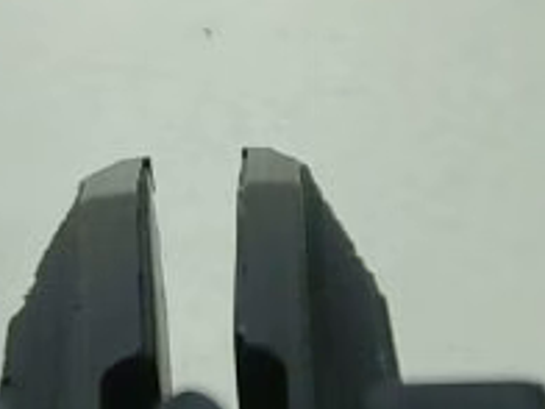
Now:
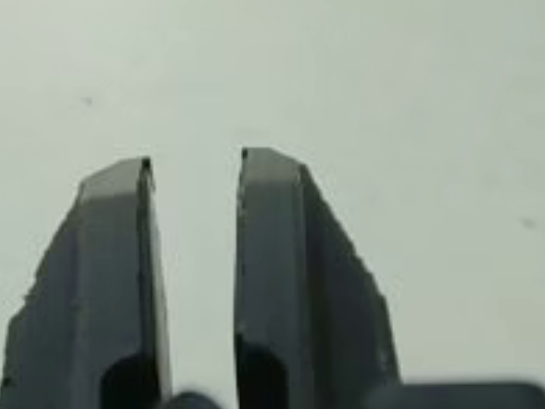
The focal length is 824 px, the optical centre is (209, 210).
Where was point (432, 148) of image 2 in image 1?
[540, 138]
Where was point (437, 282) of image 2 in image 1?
[506, 270]
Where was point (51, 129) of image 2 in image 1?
[175, 55]
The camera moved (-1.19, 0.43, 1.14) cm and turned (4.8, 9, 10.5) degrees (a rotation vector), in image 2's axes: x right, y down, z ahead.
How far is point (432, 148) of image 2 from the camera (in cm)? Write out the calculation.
Same point in image 1: (540, 138)
Lens distortion: small
Without the rotation = (540, 138) rotated by (-4.8, -9, -10.5) degrees = (385, 164)
Parallax in x = 385 − 432 = -47 px
Pixels from centre = 385 − 209 = 176 px
Depth = (focal length × move right − pixels from centre × move ahead) ÷ parallax = (824 × (-1.19) − 176 × 1.14) ÷ (-47) = (-980.56 − 200.64) ÷ (-47) = -1181.2 ÷ (-47) = 25.1 cm
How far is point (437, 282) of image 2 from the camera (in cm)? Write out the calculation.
Same point in image 1: (506, 270)
Lens distortion: small
Without the rotation = (506, 270) rotated by (-4.8, -9, -10.5) degrees = (380, 294)
Parallax in x = 380 − 437 = -57 px
Pixels from centre = 380 − 209 = 171 px
Depth = (focal length × move right − pixels from centre × move ahead) ÷ parallax = (824 × (-1.19) − 171 × 1.14) ÷ (-57) = (-980.56 − 194.94) ÷ (-57) = -1175.5 ÷ (-57) = 20.6 cm
